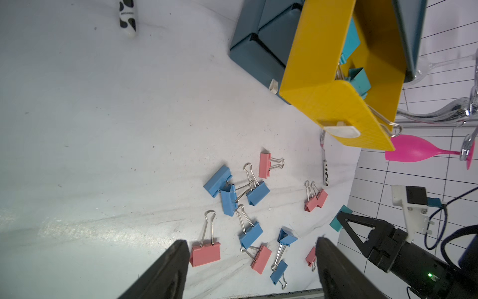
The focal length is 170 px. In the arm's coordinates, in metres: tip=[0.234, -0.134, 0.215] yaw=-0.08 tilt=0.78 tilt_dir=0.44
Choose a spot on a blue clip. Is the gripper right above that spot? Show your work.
Blue clip: pixel (216, 184)
Where the gripper would land: (158, 174)
Gap right in the picture ≈ 0.088 m
Gap up in the picture ≈ -0.028 m
Picture right, in the arm's axes = (cos(yaw), sin(yaw)) = (cos(-0.08), sin(-0.08)) = (0.997, -0.080)
Picture up, in the arm's axes = (-sin(yaw), cos(yaw)) = (0.080, 0.997)
Move = gap right × picture right + gap up × picture up = 0.088 × (0.997, -0.080) + (-0.028) × (0.080, 0.997) = (0.085, -0.035) m
Goal = tip + move = (0.234, -0.134) + (0.085, -0.035) = (0.319, -0.169) m
Distance to move = √(0.085² + (-0.035)²) = 0.092 m
Lined up (within 0.02 m)? 0.092 ≥ 0.02, so no
